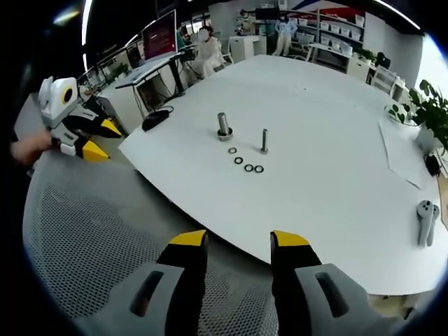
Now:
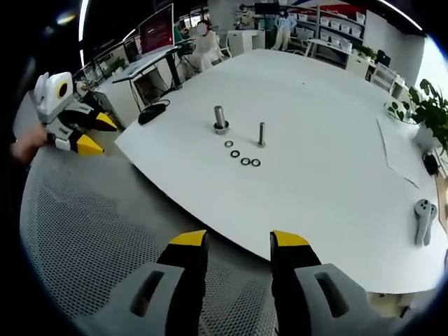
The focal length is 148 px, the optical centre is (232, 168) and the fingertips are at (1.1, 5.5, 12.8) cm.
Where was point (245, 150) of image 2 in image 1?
[248, 157]
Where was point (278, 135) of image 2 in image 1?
[280, 141]
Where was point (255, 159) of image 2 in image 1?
[258, 166]
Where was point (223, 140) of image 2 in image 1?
[227, 147]
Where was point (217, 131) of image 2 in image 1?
[220, 138]
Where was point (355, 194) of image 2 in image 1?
[355, 198]
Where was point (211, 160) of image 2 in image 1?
[214, 167]
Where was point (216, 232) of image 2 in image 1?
[217, 235]
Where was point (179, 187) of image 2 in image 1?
[183, 193]
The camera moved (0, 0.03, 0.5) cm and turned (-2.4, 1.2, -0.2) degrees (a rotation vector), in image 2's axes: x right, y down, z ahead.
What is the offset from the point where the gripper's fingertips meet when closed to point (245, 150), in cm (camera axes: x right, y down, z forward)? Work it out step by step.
Same point in image 1: (248, 157)
Lens distortion: small
With the camera's turn undone = (248, 157) rotated by (2.4, -1.2, 0.2) degrees = (245, 151)
Parallax in y = 151 - 150 = 1 px, too small to triangulate
Depth ≈ 30.8 cm
Right of the camera = (x - centre x) · depth / focal length = (245 - 232) · 30.8 / 148 = 2.7 cm
Down from the camera = (y - centre y) · depth / focal length = (150 - 168) · 30.8 / 148 = -3.7 cm
From the fingertips = (right, down, depth) - fingertips = (2.7, -3.7, 30.8) - (1.1, 5.5, 12.8) = (1.6, -9.2, 18.0) cm
Between the fingers? no
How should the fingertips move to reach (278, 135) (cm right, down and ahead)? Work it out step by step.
Same point in image 1: (280, 141)
Lens distortion: small
With the camera's turn undone = (280, 141) rotated by (2.4, -1.2, 0.2) degrees = (277, 135)
Parallax in x = 277 - 278 = -1 px, too small to triangulate
Depth ≈ 32.3 cm
Right of the camera ≈ 10.5 cm
Down from the camera ≈ -7.6 cm
From the fingertips = (right, down, depth) - fingertips = (10.5, -7.6, 32.3) - (1.1, 5.5, 12.8) = (9.4, -13.1, 19.5) cm
Between the fingers? no
